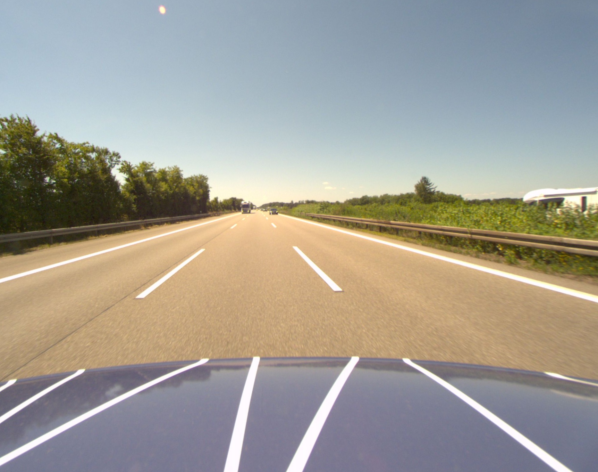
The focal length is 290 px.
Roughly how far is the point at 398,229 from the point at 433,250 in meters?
3.35

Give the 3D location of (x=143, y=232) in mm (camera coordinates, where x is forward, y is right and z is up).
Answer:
(20263, -11689, 187)

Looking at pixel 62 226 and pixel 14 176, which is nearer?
pixel 14 176

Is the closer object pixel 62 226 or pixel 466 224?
pixel 466 224

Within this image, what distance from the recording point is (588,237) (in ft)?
24.9

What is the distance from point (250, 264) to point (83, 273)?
4565 millimetres

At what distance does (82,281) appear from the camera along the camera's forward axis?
21.1 ft

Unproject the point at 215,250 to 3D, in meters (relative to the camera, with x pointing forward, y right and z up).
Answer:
(11.19, -3.37, -0.59)

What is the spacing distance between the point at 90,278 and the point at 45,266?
10.6 feet

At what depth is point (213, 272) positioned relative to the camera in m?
7.42

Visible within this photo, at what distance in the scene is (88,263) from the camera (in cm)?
871

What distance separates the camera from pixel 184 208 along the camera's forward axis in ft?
154

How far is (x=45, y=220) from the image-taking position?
15.0 m

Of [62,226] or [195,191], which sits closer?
[62,226]

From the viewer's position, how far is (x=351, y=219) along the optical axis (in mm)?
20738

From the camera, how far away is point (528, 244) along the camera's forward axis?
783cm

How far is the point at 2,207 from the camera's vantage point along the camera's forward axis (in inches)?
477

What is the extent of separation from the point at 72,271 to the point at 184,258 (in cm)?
321

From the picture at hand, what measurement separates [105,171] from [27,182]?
27.4 ft

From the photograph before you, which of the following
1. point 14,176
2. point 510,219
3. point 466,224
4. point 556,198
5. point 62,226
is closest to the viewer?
point 510,219

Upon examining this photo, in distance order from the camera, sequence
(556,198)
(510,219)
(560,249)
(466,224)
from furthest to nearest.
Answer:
(556,198) > (466,224) > (510,219) > (560,249)

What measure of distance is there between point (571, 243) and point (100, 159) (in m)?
27.5

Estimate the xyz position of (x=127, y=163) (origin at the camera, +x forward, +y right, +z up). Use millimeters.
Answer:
(27889, -18203, 7540)
